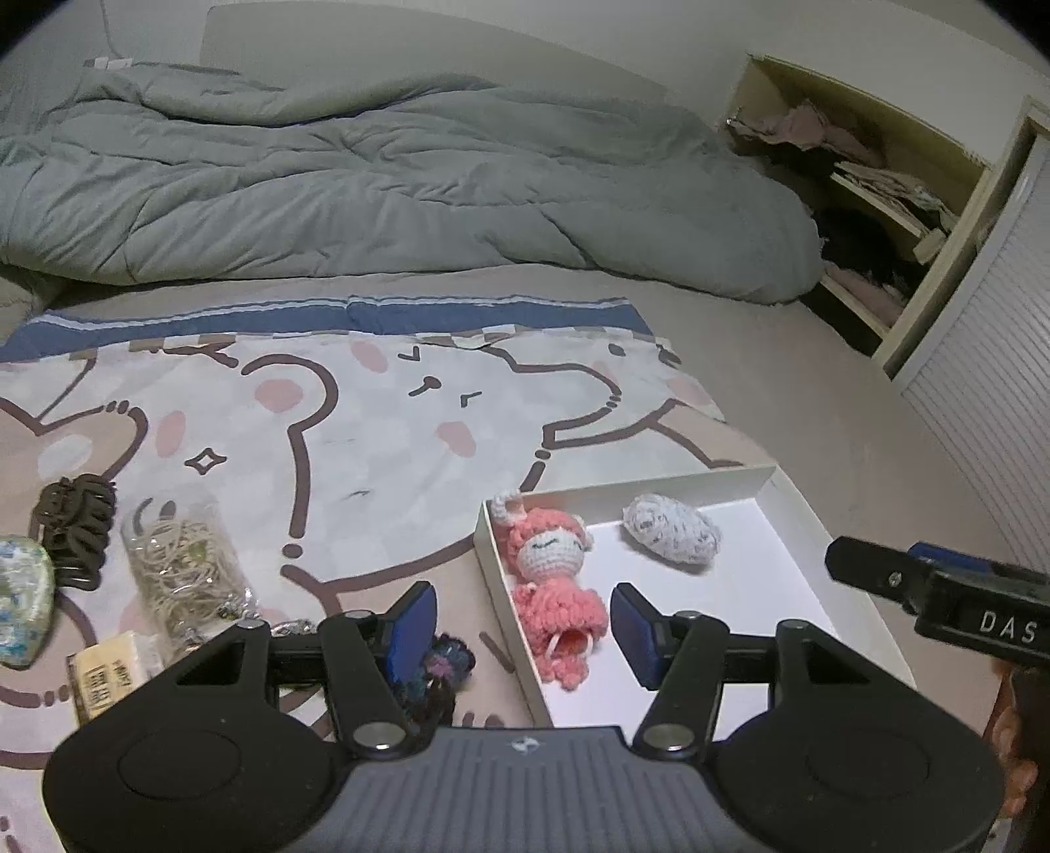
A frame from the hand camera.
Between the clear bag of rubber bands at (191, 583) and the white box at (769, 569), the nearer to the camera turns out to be the clear bag of rubber bands.
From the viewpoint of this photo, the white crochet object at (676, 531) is 37 centimetres away.
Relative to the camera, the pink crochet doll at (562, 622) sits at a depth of 29 centimetres.
